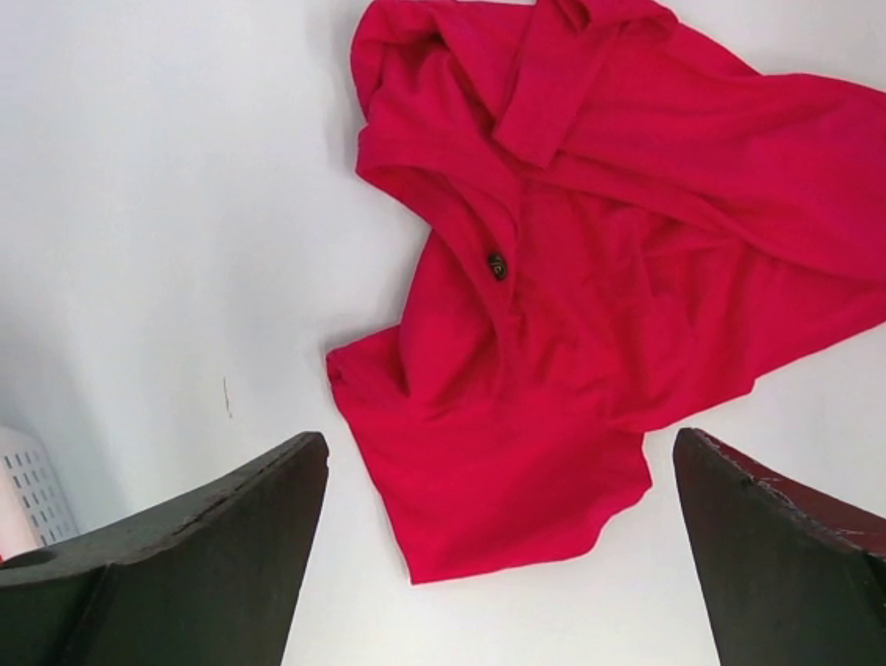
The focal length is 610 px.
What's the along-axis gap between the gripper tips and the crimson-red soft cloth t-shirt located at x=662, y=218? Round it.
26cm.
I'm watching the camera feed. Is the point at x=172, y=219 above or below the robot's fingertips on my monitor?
Above.
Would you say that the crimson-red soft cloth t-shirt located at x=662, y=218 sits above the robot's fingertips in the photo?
Yes.
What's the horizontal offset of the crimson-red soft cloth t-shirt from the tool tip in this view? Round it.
Right: 11cm.
